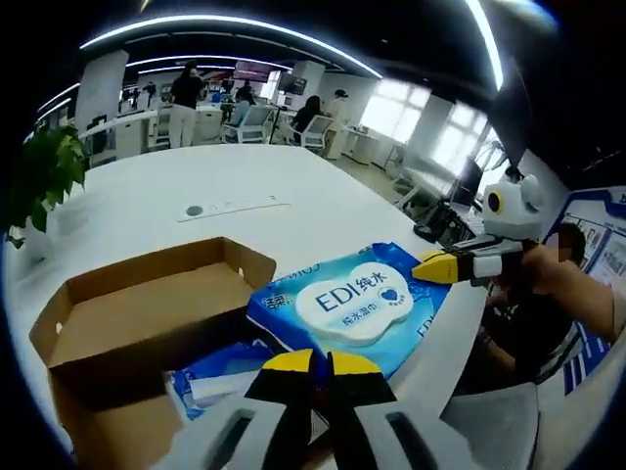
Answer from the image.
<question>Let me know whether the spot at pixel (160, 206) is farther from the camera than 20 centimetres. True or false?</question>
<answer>true</answer>
